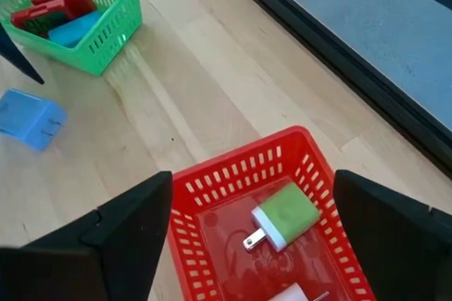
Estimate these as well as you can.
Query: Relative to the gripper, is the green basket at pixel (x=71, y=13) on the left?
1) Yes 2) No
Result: 1
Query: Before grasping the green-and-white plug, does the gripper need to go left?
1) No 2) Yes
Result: 1
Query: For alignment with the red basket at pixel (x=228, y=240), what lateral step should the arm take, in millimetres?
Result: 11 mm to the left
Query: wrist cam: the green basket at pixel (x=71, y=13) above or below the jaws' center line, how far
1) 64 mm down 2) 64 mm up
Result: 2
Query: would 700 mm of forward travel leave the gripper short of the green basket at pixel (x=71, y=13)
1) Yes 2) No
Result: 2
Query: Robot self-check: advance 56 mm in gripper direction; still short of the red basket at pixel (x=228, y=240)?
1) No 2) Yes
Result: 2
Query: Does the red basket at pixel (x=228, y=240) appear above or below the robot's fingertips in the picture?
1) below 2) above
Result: 1
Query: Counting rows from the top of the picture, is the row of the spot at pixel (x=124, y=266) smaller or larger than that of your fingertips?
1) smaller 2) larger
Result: 2
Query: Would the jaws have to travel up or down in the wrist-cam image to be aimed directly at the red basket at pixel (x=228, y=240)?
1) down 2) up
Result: 1
